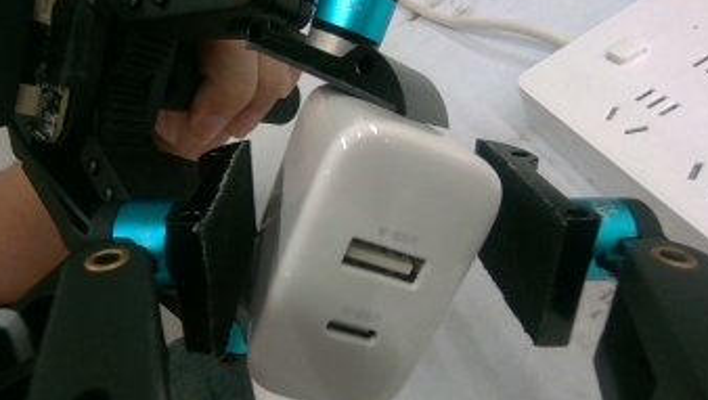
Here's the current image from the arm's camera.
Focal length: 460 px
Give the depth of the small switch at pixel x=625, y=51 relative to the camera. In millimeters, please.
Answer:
about 214 mm
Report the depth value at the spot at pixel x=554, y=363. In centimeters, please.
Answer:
about 18.0 cm
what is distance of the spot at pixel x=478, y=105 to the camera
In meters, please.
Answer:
about 0.285 m
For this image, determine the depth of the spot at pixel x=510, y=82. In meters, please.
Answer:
about 0.284 m
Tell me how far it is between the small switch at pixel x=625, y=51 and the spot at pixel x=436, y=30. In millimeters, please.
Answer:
about 167 mm
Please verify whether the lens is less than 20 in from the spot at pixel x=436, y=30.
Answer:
yes
